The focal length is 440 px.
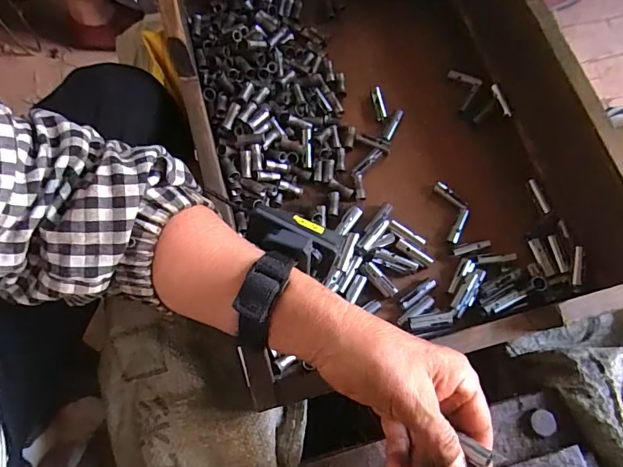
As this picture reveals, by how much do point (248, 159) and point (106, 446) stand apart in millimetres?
564

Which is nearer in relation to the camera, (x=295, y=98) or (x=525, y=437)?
(x=525, y=437)

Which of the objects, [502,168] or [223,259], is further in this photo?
[502,168]

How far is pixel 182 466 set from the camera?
33.8cm

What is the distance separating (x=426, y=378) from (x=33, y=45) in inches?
47.90

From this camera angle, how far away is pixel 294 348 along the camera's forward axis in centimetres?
28.1

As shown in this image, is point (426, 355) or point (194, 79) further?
point (194, 79)

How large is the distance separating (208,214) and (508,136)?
322mm

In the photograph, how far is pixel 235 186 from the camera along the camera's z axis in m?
0.399

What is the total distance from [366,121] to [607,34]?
3.291ft

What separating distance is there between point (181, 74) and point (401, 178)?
0.783 ft

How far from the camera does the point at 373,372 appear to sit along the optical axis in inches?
9.90

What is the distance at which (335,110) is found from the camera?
0.453 m

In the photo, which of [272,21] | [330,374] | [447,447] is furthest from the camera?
[272,21]

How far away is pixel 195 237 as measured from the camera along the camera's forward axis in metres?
0.291

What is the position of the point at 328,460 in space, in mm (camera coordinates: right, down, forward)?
(12, 169, 317)

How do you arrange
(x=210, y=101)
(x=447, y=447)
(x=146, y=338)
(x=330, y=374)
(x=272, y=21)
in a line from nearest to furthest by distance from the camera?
(x=447, y=447)
(x=330, y=374)
(x=146, y=338)
(x=210, y=101)
(x=272, y=21)

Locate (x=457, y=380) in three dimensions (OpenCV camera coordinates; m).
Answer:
(0.090, 0.091, 0.262)

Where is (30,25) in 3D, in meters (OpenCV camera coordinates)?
(-0.649, -0.481, 1.048)

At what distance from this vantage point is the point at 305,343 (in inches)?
10.85

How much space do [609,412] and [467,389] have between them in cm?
13.4

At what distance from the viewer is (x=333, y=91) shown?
1.519 feet

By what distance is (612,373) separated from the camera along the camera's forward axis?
325 mm
